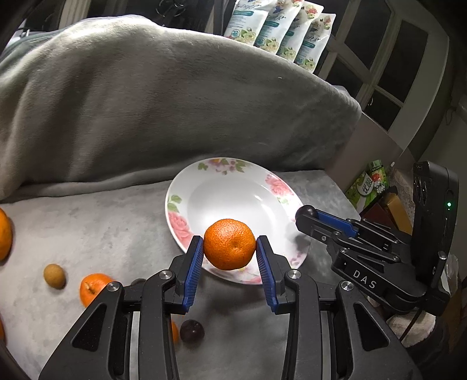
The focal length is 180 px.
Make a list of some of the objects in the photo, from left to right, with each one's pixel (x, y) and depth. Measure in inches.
dark purple grape: [191, 331], 4.4 in
white floral plate: [207, 191], 9.1 in
green snack bag: [362, 191], 23.1 in
green snack bag: [376, 170], 20.9 in

